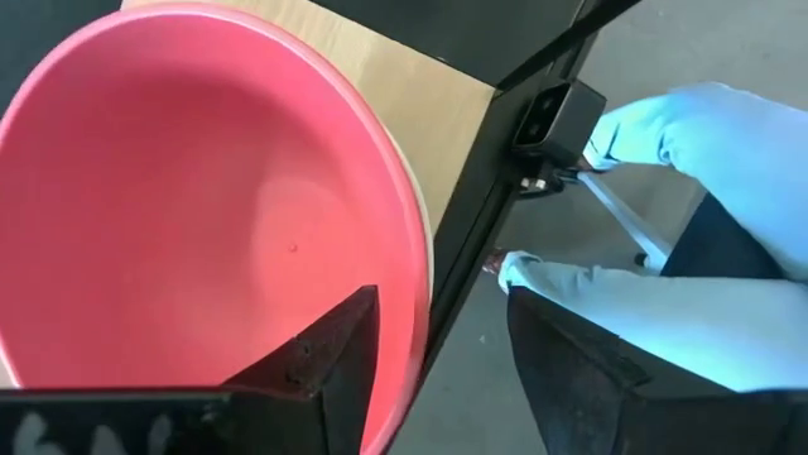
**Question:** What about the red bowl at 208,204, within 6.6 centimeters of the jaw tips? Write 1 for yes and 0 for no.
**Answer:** 0

